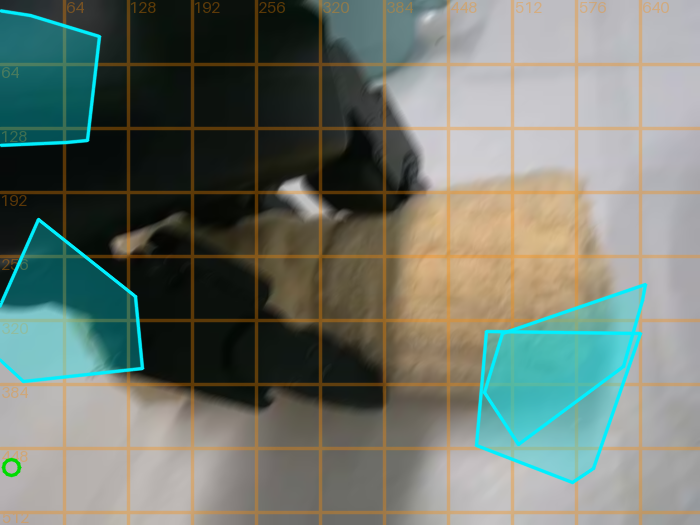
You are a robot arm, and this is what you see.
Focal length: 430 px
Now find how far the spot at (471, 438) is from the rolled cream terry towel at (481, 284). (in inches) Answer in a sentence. As the crow flies, the rolled cream terry towel at (481, 284) to the spot at (471, 438) is 2.2 in.
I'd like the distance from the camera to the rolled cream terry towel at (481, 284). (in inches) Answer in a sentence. Relative to the camera, the rolled cream terry towel at (481, 284) sits at a depth of 4.5 in.
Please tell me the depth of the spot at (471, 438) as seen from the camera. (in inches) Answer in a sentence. From the lens, the spot at (471, 438) is about 5.4 in away.
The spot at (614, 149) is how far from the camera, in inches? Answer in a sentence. The spot at (614, 149) lies at roughly 7.3 in from the camera.
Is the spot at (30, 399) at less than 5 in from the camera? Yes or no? No.
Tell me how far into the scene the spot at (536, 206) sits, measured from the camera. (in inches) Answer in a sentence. The camera's distance to the spot at (536, 206) comes out to 4.6 in.
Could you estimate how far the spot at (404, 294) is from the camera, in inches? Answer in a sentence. The z-distance from the camera to the spot at (404, 294) is 4.6 in.
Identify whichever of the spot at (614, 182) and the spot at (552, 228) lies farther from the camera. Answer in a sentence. Of the spot at (614, 182) and the spot at (552, 228), the camera is farther from the spot at (614, 182).
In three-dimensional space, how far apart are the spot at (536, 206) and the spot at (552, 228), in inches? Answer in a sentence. The actual distance between the spot at (536, 206) and the spot at (552, 228) is close to 0.3 in.
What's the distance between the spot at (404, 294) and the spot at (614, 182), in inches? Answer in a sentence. The spot at (614, 182) lies at a distance from the spot at (404, 294) of about 4.7 in.
